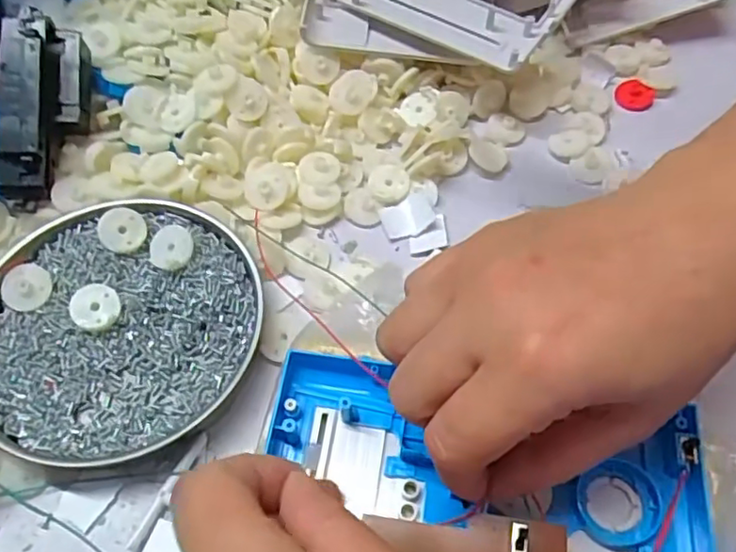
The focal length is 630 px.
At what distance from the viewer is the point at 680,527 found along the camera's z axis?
22.8 centimetres

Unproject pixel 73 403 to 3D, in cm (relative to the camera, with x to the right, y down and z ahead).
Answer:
(-13.6, 5.9, 28.9)

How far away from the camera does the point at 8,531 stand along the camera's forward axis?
0.265 metres

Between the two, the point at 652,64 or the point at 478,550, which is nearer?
the point at 478,550

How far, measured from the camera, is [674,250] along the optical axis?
0.183m

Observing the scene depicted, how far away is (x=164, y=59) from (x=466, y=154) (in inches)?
7.23

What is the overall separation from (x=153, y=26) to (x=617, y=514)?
0.348 meters

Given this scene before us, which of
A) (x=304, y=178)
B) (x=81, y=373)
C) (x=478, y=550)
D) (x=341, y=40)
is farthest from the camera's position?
(x=341, y=40)

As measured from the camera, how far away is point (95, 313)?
30.3 centimetres

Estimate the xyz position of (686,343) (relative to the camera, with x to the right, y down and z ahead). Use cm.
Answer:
(8.9, 1.9, 17.5)

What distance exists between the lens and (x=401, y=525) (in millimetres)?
225

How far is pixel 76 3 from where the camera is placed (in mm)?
424

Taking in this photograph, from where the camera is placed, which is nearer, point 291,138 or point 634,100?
point 291,138

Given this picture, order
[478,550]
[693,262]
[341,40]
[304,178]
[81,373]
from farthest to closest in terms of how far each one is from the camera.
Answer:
[341,40] > [304,178] > [81,373] > [478,550] > [693,262]

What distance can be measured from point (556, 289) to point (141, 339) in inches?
8.29

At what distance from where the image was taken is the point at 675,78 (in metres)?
0.397

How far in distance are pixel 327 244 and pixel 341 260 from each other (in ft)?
0.042

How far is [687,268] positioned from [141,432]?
231 millimetres

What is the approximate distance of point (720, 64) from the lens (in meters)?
0.416

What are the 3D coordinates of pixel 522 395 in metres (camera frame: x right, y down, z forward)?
(0.042, 0.033, 0.172)

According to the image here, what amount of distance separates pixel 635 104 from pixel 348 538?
330 millimetres

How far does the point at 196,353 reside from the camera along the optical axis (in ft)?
0.997

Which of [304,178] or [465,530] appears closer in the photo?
[465,530]
